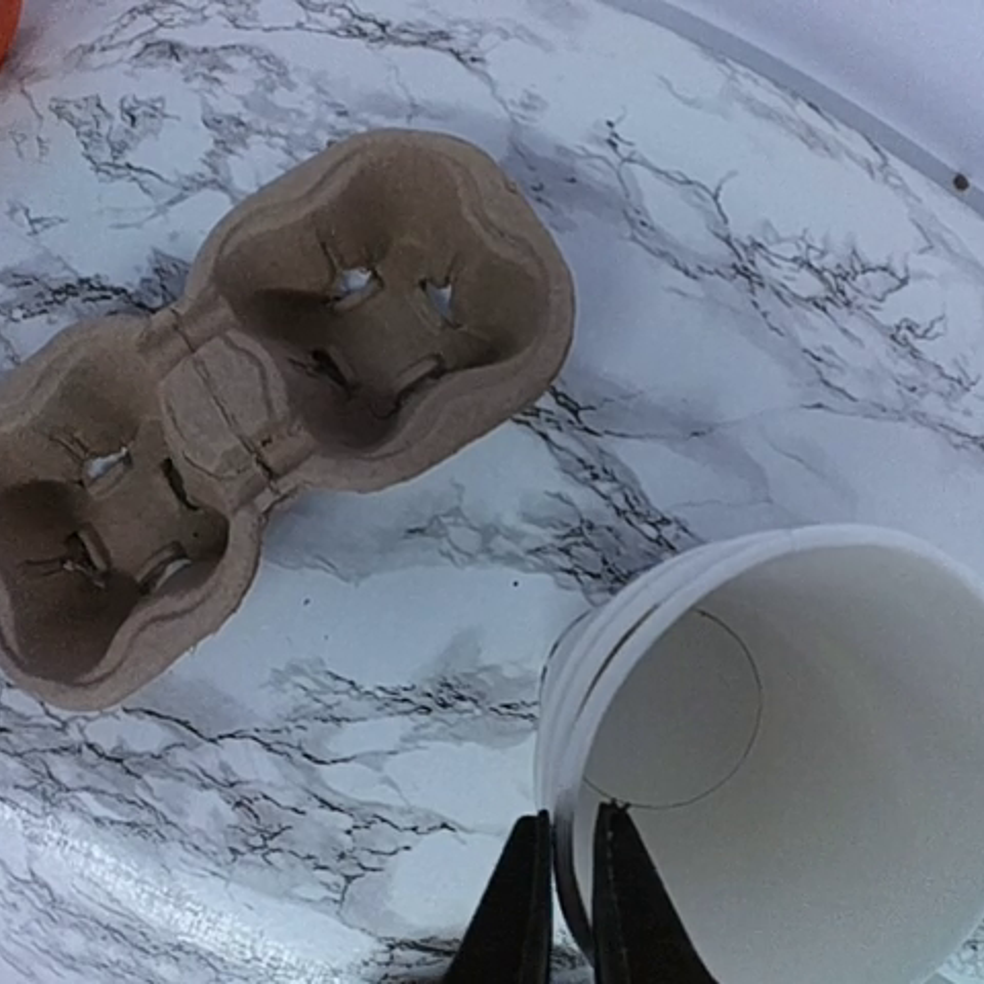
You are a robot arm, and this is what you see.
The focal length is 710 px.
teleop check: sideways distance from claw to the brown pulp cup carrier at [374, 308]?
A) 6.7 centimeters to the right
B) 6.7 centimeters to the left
B
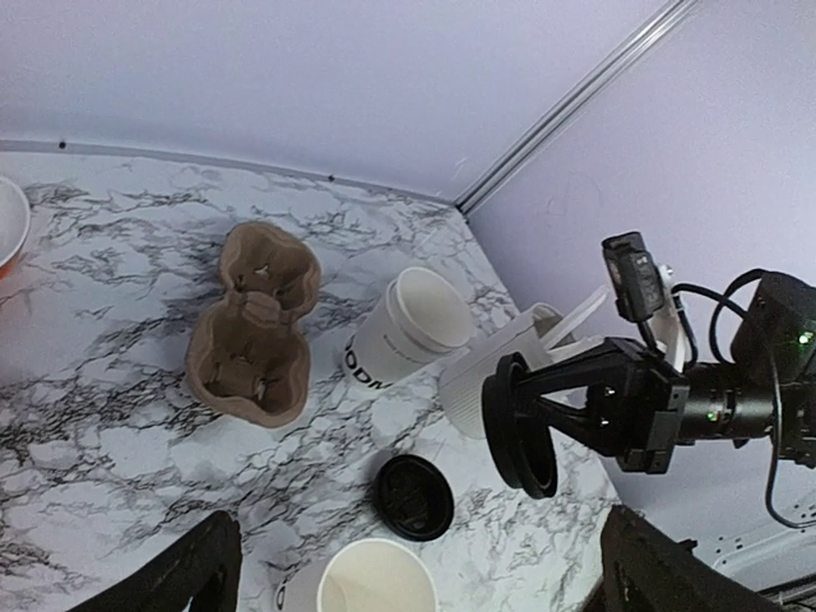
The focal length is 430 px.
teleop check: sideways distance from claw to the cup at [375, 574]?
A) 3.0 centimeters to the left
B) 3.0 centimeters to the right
A
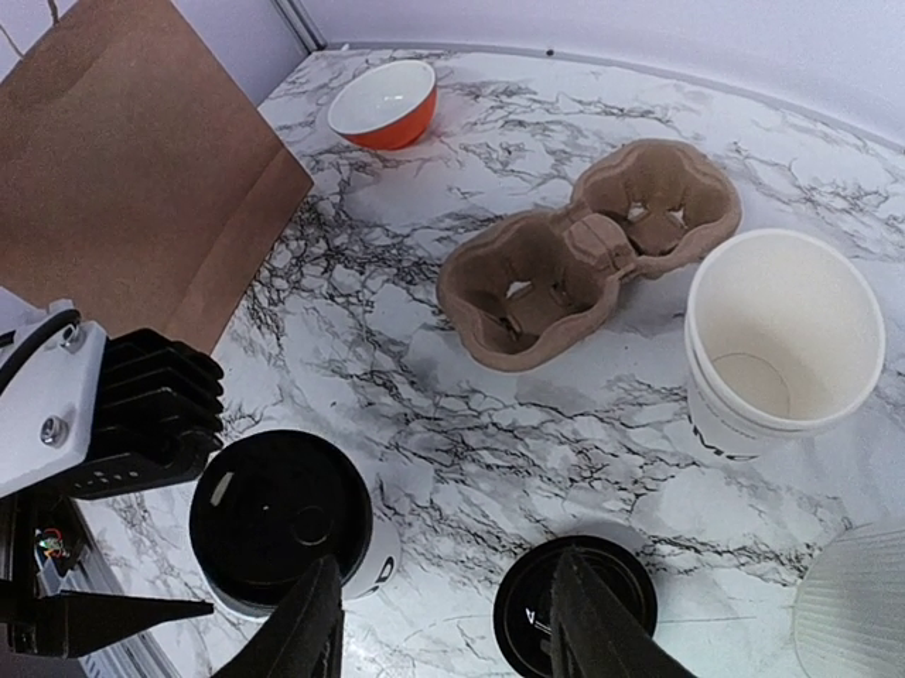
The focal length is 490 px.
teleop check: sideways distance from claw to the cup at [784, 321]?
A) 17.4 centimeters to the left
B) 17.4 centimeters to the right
B
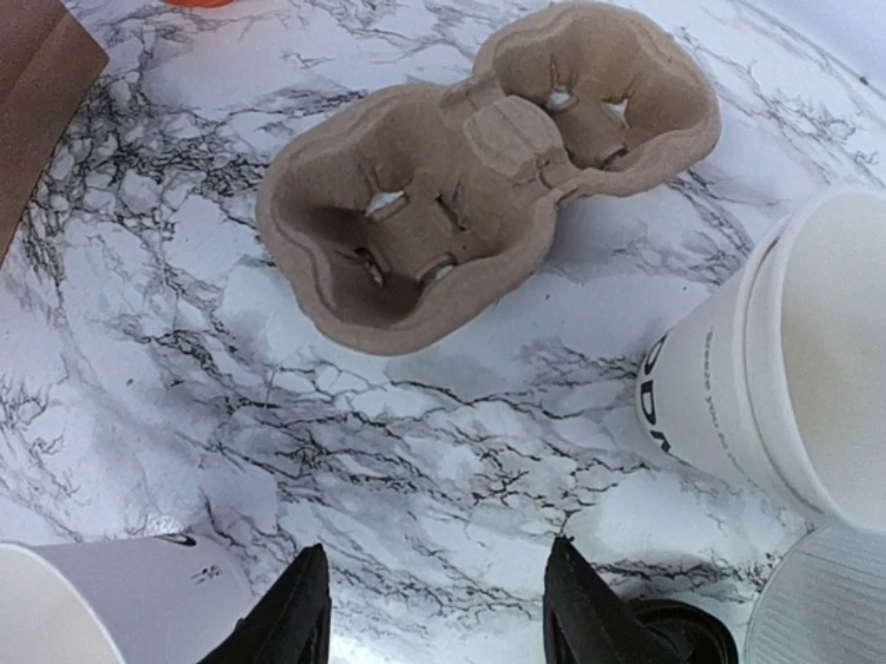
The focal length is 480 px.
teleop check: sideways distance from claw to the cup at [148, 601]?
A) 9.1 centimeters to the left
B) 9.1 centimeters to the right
A
